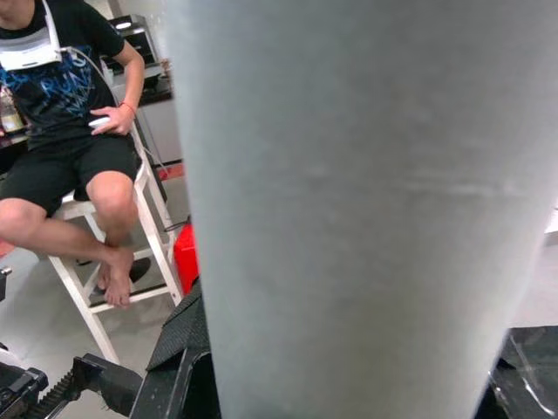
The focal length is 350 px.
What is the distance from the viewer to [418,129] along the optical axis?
41 millimetres

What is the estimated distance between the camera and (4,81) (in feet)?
3.321

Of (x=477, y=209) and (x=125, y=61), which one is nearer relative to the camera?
(x=477, y=209)

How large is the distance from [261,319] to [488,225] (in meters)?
0.034

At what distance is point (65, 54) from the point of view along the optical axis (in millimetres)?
1019

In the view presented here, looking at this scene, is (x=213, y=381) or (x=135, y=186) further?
(x=135, y=186)

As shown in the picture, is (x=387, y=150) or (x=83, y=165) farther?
(x=83, y=165)

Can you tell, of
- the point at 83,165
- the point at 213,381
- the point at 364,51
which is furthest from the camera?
the point at 83,165

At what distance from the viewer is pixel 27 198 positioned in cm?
92.1

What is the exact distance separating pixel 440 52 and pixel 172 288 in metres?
1.180

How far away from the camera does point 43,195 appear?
949 mm

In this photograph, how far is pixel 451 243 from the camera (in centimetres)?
4.6

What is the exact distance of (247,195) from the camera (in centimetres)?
4.8

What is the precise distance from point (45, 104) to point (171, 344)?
122.6cm

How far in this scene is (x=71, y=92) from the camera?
1.050 m

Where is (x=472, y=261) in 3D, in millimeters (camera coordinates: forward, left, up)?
(47, -26, -8)

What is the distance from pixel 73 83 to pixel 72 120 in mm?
110

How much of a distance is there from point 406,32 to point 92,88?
1.245m

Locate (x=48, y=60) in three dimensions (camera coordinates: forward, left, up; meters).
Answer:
(1.002, 0.663, 0.414)

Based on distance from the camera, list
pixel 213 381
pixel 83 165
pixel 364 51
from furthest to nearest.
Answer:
1. pixel 83 165
2. pixel 213 381
3. pixel 364 51

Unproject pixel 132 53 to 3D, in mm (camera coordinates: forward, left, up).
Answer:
(1175, 493, 509)

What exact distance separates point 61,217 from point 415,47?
3.807 ft

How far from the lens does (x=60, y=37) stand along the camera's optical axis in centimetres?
100.1
